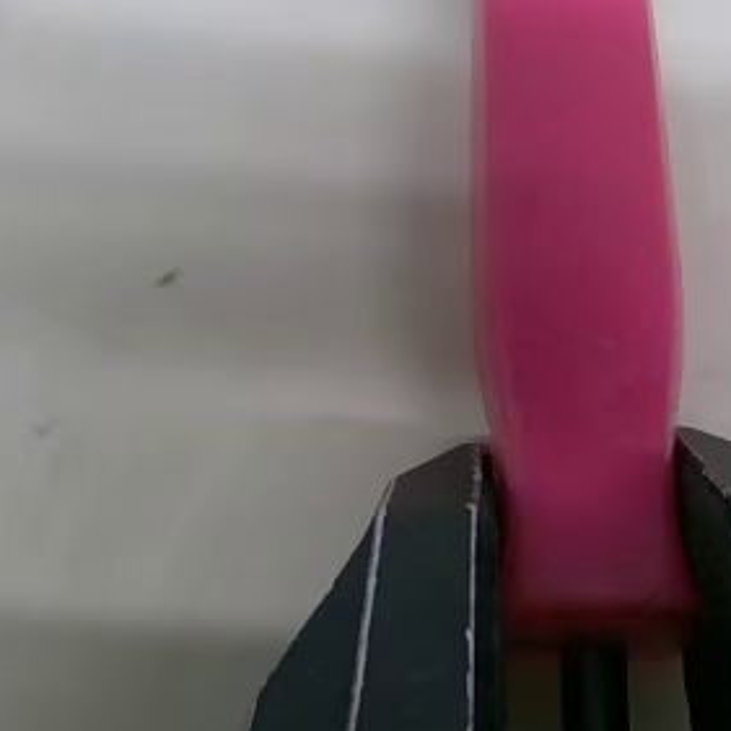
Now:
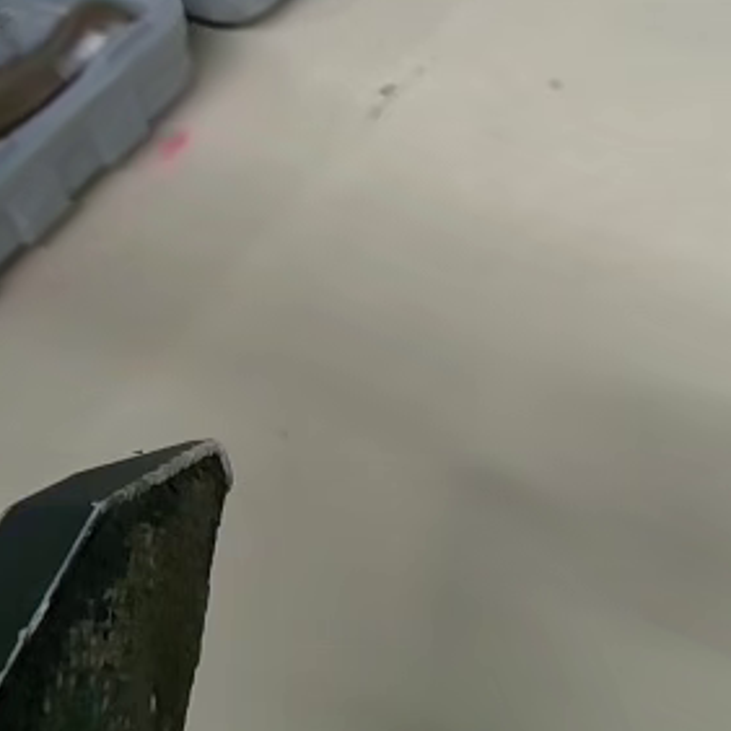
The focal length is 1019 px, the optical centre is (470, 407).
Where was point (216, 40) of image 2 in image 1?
out of view
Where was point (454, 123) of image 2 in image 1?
out of view
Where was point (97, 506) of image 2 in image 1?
on the gripper
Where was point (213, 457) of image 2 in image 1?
on the gripper
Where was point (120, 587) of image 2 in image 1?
on the gripper
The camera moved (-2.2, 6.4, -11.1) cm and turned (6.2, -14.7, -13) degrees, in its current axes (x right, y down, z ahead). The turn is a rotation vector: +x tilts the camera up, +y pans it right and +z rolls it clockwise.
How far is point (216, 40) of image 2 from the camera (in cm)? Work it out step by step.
Match in image 1: out of view, so can't triangulate
Estimated depth ≈ 25.8 cm
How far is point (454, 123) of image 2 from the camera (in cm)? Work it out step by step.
Match in image 1: out of view, so can't triangulate
Estimated depth ≈ 23.2 cm
